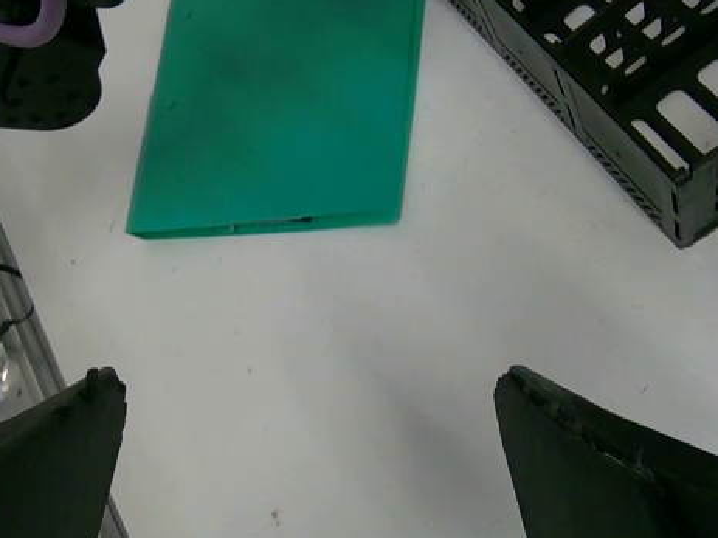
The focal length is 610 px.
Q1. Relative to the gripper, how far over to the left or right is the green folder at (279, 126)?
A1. 0.9 inches to the left.

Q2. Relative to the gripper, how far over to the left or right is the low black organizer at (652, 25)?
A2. 7.4 inches to the right.

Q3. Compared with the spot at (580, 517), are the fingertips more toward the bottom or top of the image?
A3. Top.

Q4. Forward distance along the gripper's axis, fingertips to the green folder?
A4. 12.1 inches.

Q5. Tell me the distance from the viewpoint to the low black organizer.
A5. 13.0 inches.

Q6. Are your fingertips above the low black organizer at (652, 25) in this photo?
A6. No.

